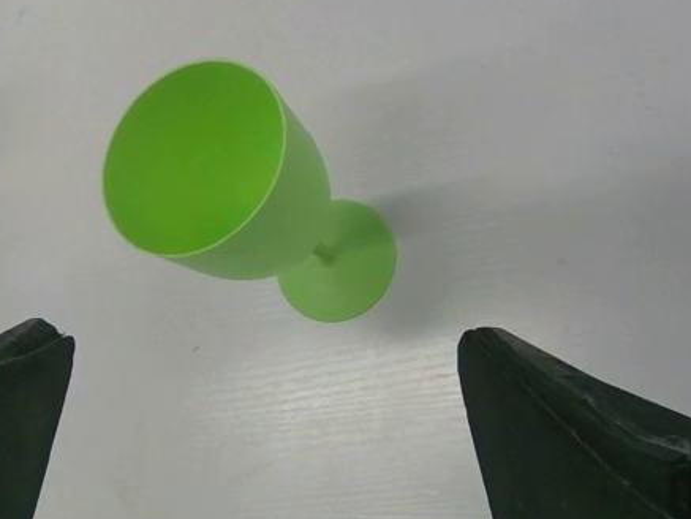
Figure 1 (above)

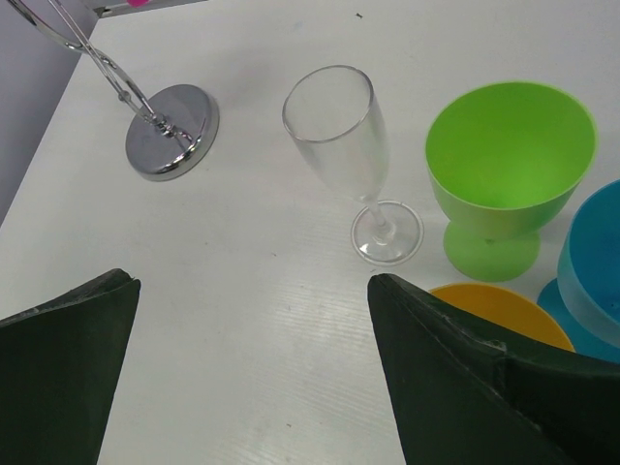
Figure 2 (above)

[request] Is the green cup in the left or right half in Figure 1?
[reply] left
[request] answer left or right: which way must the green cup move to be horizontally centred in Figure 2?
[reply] left
